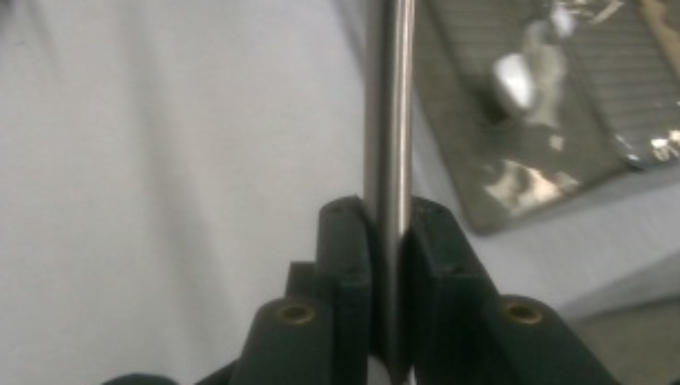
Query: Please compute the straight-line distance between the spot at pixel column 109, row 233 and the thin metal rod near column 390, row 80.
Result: approximately 0.109 metres
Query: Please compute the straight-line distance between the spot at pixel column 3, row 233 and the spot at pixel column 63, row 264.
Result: approximately 0.018 metres
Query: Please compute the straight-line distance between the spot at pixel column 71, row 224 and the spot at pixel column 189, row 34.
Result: approximately 0.088 metres
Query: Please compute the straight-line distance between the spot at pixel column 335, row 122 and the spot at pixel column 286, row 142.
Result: approximately 0.026 metres
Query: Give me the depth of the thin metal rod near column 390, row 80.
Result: approximately 0.085 metres
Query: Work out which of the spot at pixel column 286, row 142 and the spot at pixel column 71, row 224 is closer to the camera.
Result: the spot at pixel column 71, row 224
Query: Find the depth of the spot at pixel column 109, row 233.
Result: approximately 0.150 metres
